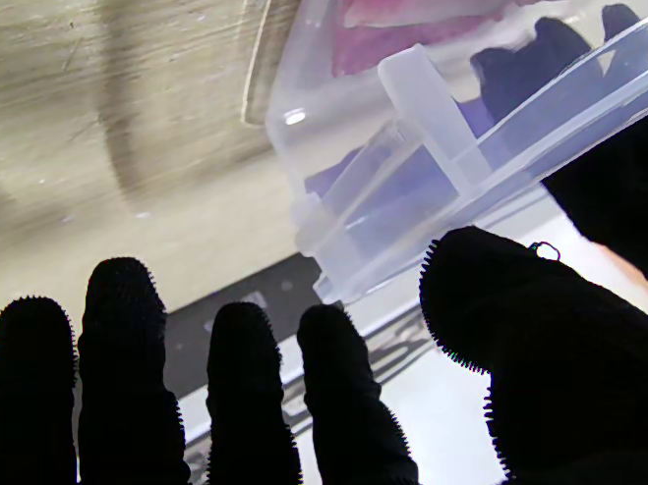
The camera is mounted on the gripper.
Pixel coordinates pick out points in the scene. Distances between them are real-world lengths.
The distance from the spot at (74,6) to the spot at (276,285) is 0.40 m.
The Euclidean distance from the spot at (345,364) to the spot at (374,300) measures 0.37 m.
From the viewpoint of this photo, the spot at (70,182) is 0.16 m away.
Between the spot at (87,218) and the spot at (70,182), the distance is 0.03 m.
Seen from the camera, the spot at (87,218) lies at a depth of 0.19 m.
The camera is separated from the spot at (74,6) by 0.10 m.
